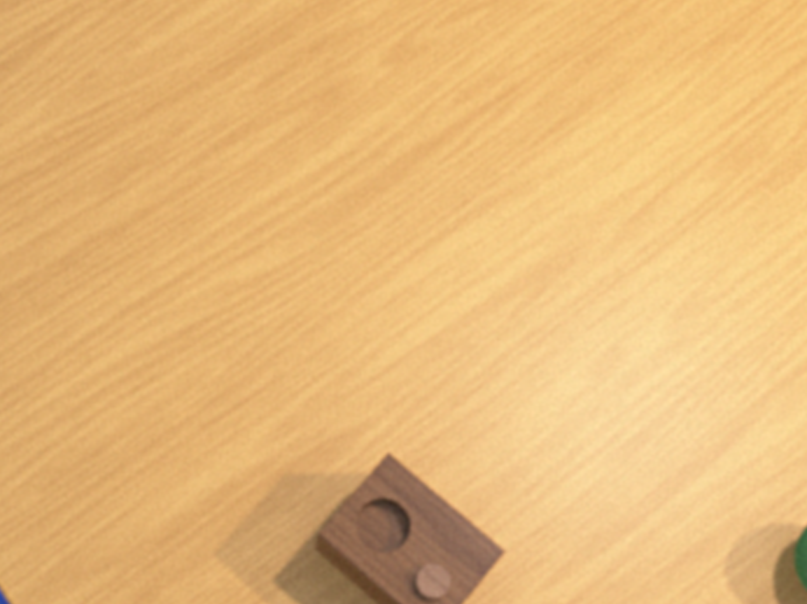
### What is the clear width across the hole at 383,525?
31 millimeters

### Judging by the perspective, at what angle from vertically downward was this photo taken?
21°

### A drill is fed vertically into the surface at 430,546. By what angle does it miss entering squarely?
0°

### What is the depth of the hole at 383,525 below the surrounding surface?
10 millimeters

